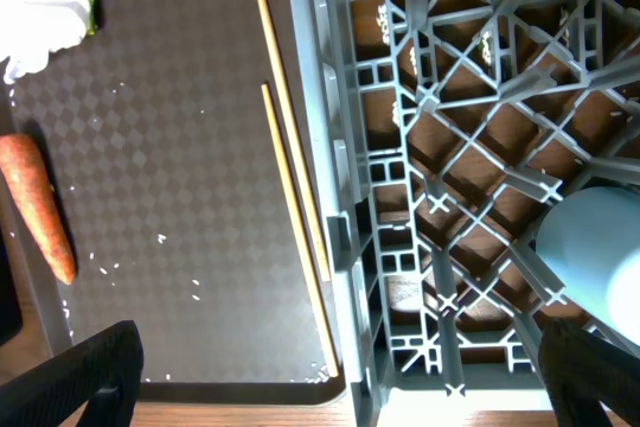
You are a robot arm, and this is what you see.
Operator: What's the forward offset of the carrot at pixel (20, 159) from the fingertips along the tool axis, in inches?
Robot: 9.1 inches.
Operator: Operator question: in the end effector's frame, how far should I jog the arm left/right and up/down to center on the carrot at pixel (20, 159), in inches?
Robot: Go 10.6 inches to the left and 0.8 inches down.
